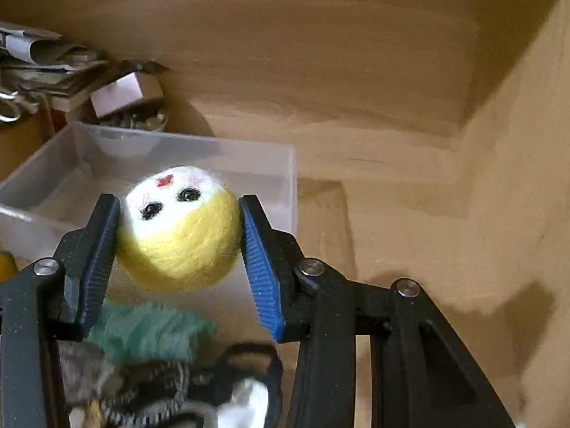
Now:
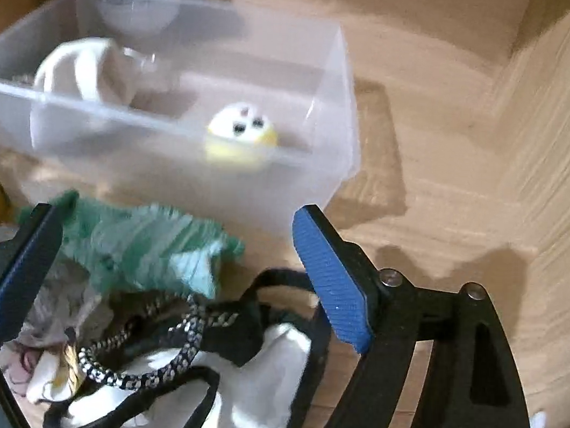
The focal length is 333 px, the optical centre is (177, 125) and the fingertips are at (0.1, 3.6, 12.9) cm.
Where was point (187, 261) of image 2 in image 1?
[175, 339]
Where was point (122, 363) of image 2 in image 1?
[132, 412]
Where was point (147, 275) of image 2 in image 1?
[146, 350]
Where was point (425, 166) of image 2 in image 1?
[378, 246]
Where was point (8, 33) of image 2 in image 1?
[23, 168]
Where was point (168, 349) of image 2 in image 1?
[164, 399]
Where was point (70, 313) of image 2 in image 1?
[93, 379]
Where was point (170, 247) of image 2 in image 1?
[162, 330]
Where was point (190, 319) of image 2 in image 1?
[178, 378]
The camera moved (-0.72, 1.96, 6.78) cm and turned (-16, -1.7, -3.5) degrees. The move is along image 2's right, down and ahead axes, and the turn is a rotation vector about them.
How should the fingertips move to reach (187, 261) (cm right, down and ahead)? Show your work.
Match in image 1: (175, 339)
Lens distortion: too large to triangulate
Depth by eye: about 12.5 cm
Right of the camera: about 0.4 cm
Down from the camera: about 5.4 cm
Offset = (right, down, depth) - fingertips = (0.4, 5.4, 12.5) - (0.1, 3.6, 12.9) = (0.3, 1.8, -0.4) cm
Between the fingers? maybe
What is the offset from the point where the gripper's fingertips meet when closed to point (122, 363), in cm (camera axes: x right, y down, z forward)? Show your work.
Match in image 1: (132, 412)
Lens distortion: too large to triangulate
Depth by eye: about 11.6 cm
Right of the camera: about -2.4 cm
Down from the camera: about 10.3 cm
Offset = (right, down, depth) - fingertips = (-2.4, 10.3, 11.6) - (0.1, 3.6, 12.9) = (-2.5, 6.7, -1.3) cm
Between the fingers? no
